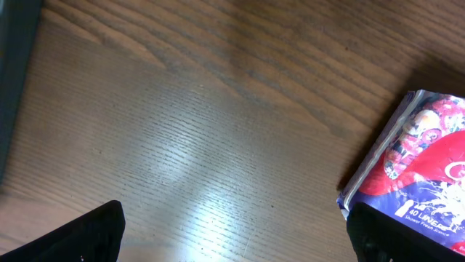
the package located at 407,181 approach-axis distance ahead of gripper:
7.2cm
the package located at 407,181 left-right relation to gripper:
right
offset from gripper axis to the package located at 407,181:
right: 13.2cm, down: 4.0cm
